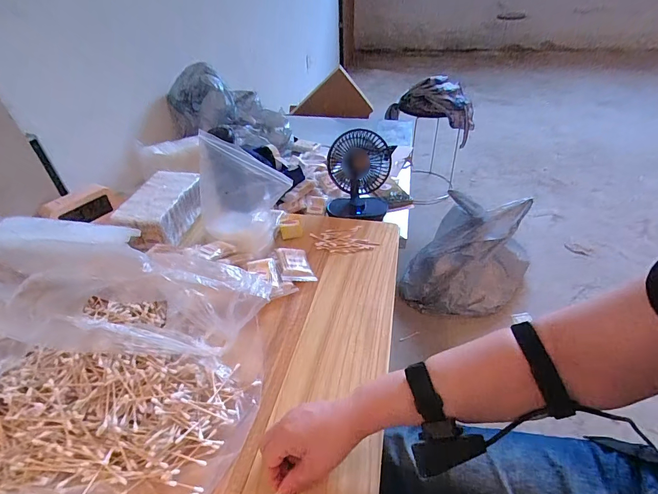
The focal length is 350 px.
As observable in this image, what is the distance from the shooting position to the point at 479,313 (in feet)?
3.879

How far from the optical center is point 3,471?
15.70 inches

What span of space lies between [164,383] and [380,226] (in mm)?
513

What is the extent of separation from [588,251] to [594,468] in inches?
51.67

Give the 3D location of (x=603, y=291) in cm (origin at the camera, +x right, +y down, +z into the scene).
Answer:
(100.0, 16.3, 129.3)

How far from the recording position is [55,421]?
1.384ft

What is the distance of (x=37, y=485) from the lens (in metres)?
0.389

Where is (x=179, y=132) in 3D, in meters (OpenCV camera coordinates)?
(-0.534, -0.409, 1.264)

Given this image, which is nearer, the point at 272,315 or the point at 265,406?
the point at 265,406

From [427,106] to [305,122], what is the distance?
21.57 inches

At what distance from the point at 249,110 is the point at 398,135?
0.556 meters

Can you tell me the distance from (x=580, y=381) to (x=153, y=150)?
3.283ft

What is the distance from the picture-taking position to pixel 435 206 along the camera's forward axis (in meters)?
1.719

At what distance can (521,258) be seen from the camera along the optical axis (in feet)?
4.141

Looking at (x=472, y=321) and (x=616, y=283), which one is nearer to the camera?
(x=472, y=321)

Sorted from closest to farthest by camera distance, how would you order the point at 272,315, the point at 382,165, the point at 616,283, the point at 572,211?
the point at 272,315
the point at 382,165
the point at 616,283
the point at 572,211

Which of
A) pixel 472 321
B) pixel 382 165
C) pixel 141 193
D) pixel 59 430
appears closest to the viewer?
pixel 59 430

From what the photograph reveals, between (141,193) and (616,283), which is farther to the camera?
(616,283)

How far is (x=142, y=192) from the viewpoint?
0.782 metres

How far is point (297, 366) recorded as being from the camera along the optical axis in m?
0.520

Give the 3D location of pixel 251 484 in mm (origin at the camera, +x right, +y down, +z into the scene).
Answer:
(-89, 271, 405)

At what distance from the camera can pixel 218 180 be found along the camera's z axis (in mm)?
686

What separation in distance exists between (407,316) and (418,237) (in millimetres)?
464
